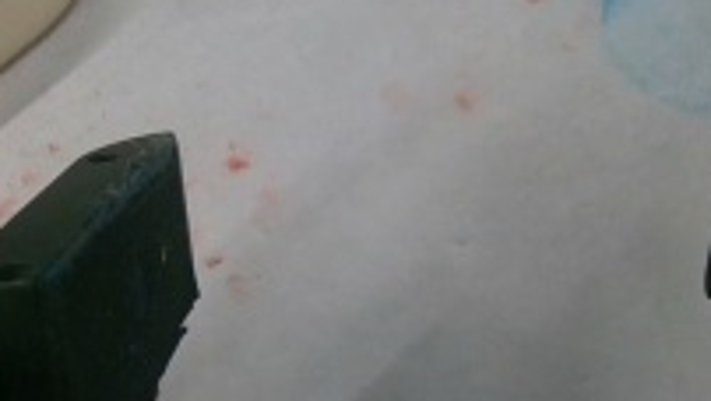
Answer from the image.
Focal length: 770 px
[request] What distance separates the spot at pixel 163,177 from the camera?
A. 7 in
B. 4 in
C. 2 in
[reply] B
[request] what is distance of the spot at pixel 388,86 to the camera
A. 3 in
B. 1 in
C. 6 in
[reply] C
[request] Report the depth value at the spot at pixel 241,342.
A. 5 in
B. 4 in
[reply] A
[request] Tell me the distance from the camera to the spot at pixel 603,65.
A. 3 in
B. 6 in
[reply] B
